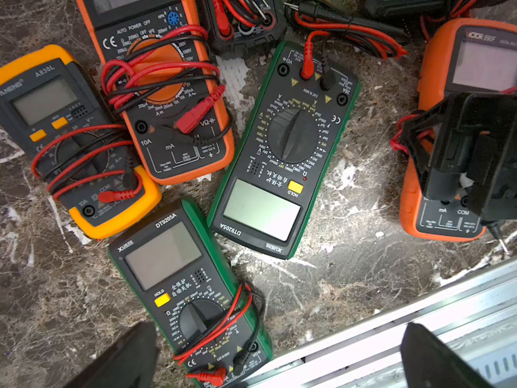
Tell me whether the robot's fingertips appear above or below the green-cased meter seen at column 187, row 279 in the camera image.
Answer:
Below.
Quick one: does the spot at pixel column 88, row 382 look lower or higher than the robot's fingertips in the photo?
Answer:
Lower.
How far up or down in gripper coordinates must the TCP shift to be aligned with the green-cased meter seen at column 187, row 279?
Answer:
Down: 3.4 in.
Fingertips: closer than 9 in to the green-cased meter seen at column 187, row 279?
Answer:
Yes.
